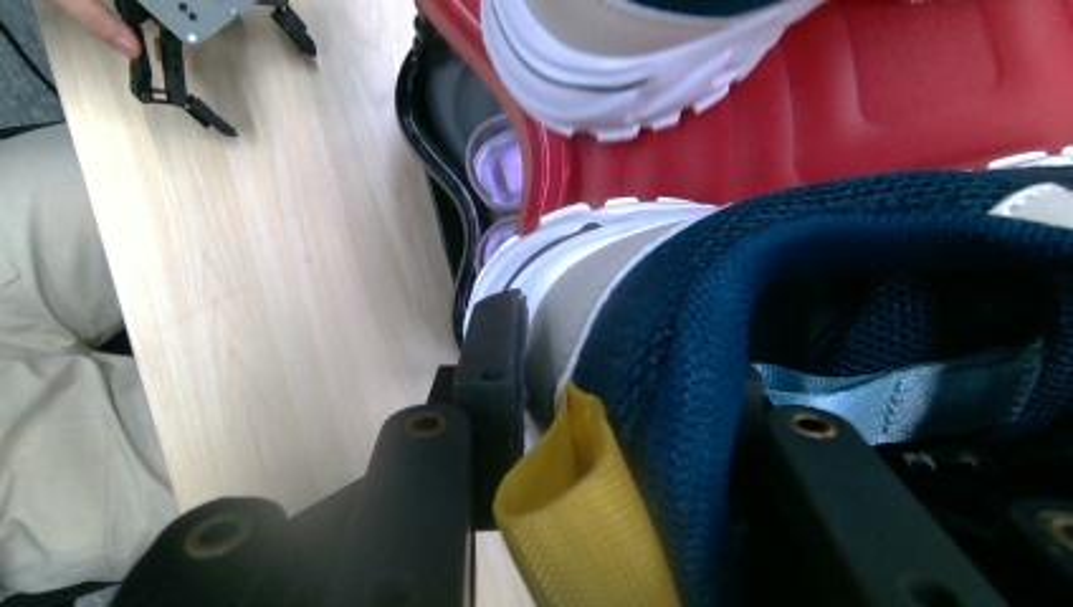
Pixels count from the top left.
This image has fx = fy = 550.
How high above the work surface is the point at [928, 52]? 36.8 centimeters.
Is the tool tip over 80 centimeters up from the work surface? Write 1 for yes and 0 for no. 0.
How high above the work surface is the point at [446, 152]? 10.3 centimeters.
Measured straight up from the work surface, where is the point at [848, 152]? 35.4 centimeters.
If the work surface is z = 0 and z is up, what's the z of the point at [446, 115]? 9.9 centimeters.
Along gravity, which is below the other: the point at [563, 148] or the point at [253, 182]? The point at [253, 182].
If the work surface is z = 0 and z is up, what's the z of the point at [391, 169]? 0.0 centimeters.
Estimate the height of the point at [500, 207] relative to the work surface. 12.6 centimeters.
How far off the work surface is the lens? 50.5 centimeters.
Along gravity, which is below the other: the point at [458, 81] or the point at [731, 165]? The point at [458, 81].
